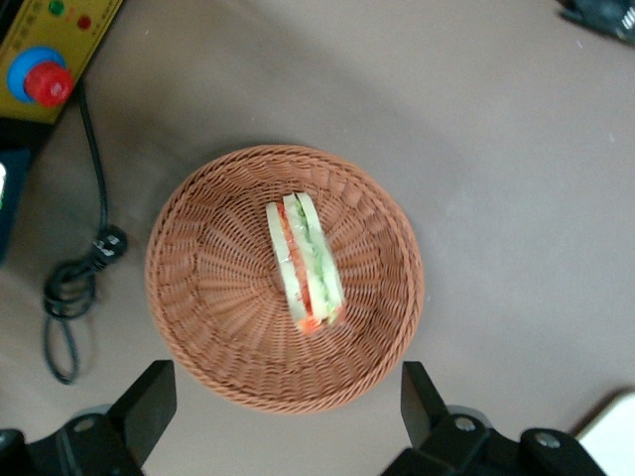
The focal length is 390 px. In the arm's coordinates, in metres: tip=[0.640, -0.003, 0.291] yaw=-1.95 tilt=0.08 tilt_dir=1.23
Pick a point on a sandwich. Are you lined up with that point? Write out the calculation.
Sandwich: at (306, 262)
Where the gripper would land: (323, 264)
Gap right in the image: about -0.016 m
Gap up in the image: about 0.002 m
Image right, in the arm's axes = (cos(yaw), sin(yaw)) = (cos(-1.95), sin(-1.95)) = (-0.370, -0.929)
Image up, in the arm's axes = (-sin(yaw), cos(yaw)) = (0.929, -0.370)
Move = gap right * image right + gap up * image up = -0.016 * (-0.370, -0.929) + 0.002 * (0.929, -0.370) = (0.008, 0.014) m
Target = tip + move = (0.640, -0.003) + (0.008, 0.014) = (0.648, 0.011) m
Length of the move = sqrt(0.008^2 + 0.014^2) = 0.016 m
Lined up (within 0.02 m)? 0.016 < 0.02, so yes
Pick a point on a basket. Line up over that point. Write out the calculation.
Basket: at (219, 328)
Where the gripper would land: (323, 264)
Gap right in the image: about -0.133 m
Gap up in the image: about -0.101 m
Image right, in the arm's axes = (cos(yaw), sin(yaw)) = (cos(-1.95), sin(-1.95)) = (-0.370, -0.929)
Image up, in the arm's axes = (-sin(yaw), cos(yaw)) = (0.929, -0.370)
Move = gap right * image right + gap up * image up = -0.133 * (-0.370, -0.929) + (-0.101) * (0.929, -0.370) = (-0.045, 0.161) m
Target = tip + move = (0.640, -0.003) + (-0.045, 0.161) = (0.595, 0.158) m
Length of the move = sqrt((-0.045)^2 + 0.161^2) = 0.167 m
Lined up already (within 0.02 m)? 0.167 >= 0.02, so no
